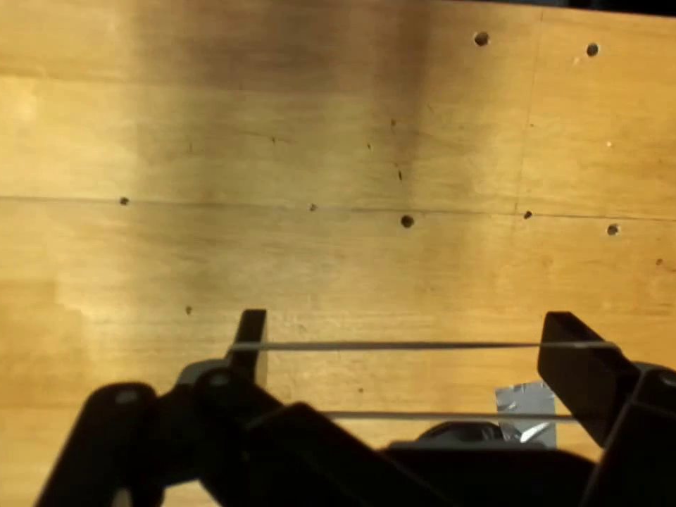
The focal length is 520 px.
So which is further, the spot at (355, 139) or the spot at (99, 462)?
spot at (355, 139)
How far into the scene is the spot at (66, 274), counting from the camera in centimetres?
34.6
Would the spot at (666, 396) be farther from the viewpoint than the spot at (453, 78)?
No
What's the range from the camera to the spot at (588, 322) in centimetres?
41.8
